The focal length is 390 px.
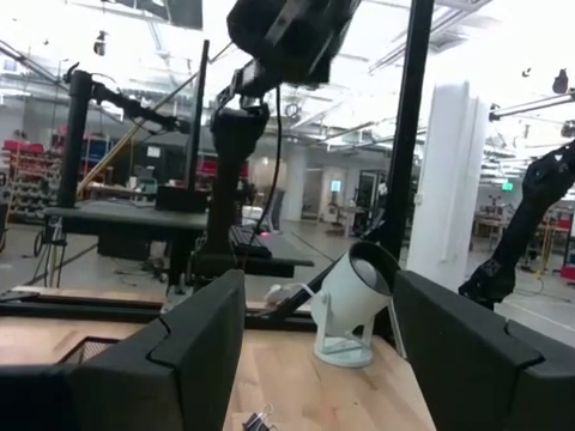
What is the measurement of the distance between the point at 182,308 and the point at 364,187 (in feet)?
17.230

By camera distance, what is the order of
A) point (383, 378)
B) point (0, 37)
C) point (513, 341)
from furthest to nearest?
point (0, 37)
point (383, 378)
point (513, 341)

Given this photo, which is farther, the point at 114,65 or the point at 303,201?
the point at 303,201

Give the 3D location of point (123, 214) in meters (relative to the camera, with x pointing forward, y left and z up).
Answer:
(1.138, 0.482, 0.002)

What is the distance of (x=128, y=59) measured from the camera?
4.560 metres

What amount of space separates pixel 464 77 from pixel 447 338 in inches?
168.56

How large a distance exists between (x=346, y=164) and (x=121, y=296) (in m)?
4.724

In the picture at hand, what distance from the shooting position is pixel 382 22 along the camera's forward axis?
3802 mm

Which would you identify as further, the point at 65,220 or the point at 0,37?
the point at 0,37

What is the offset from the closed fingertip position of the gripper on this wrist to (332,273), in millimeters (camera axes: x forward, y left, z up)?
(564, -68, -81)

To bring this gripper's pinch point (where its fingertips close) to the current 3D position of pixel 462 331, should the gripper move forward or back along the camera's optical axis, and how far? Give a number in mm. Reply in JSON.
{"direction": "back", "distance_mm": 37}

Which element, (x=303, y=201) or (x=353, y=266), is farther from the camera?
(x=303, y=201)

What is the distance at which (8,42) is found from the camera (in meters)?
4.377

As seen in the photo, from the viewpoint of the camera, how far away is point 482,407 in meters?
0.066

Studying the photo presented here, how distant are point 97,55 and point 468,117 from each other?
4.146 meters

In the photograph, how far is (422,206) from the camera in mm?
4057

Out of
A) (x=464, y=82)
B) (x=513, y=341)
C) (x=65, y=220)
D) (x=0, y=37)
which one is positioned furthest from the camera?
(x=0, y=37)

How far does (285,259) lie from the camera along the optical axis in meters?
1.216

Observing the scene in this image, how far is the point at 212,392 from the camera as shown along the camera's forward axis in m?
0.074

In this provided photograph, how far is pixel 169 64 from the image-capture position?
15.099 feet

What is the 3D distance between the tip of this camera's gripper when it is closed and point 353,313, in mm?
558

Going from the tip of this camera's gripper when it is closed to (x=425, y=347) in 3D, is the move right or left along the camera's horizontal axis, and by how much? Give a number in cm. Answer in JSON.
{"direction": "right", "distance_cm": 2.1}

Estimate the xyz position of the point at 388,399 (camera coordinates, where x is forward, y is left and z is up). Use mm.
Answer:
(556, -146, -266)

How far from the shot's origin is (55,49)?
4453 millimetres

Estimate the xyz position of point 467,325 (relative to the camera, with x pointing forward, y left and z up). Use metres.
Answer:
(0.072, -0.034, -0.021)

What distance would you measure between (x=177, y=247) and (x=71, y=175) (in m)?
0.373

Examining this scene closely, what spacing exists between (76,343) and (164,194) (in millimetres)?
842
